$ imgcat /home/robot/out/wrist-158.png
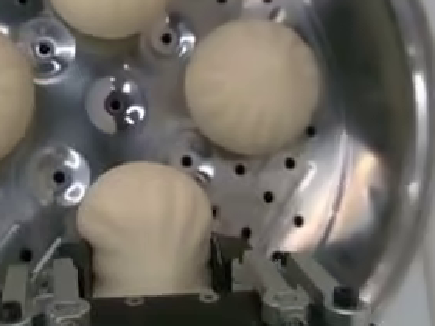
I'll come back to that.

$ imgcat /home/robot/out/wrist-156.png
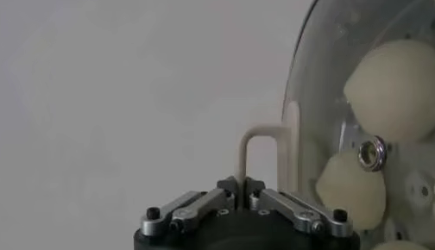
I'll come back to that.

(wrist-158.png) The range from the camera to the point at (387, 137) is 28 cm.
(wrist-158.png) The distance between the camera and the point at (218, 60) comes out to 26 cm.
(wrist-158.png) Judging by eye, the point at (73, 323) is 14 cm from the camera.
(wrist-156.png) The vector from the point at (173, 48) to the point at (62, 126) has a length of 24 cm.
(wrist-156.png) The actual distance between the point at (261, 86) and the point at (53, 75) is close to 36 cm.
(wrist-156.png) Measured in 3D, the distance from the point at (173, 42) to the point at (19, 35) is 27 cm.
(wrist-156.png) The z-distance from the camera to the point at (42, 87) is 50 cm.
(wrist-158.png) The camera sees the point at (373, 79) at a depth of 29 cm.
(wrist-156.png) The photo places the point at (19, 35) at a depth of 50 cm.
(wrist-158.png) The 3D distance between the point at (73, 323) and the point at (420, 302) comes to 44 cm.
